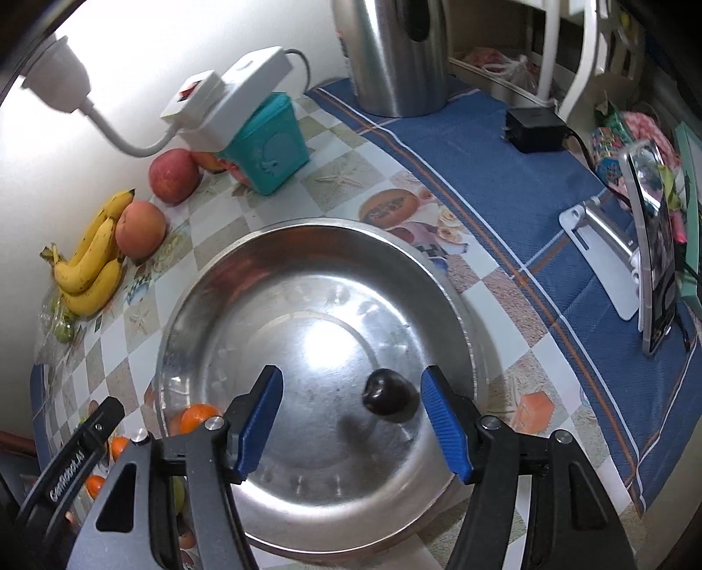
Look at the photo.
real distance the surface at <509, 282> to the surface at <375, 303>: 10.2 cm
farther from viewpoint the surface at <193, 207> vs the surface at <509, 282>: the surface at <193, 207>
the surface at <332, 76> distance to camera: 32.7 cm
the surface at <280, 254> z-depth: 20.0 cm
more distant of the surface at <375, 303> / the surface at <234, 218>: the surface at <234, 218>
